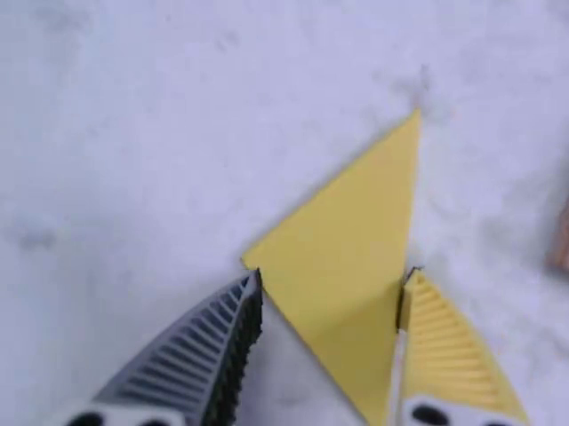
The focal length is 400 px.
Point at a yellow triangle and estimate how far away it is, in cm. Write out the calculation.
Location: (331, 264)
Edges: (247, 251), (402, 269)
Size in the image = sqrt((402 - 247)^2 + (269 - 251)^2) = 156 px
Actual size: about 4.7 cm
Distance from the camera = focal length * actual size / size in the image = 400 * 4.7 / 156 = 12.1 cm
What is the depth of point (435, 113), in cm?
11.9
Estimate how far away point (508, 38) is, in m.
0.115
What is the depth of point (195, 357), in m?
0.090
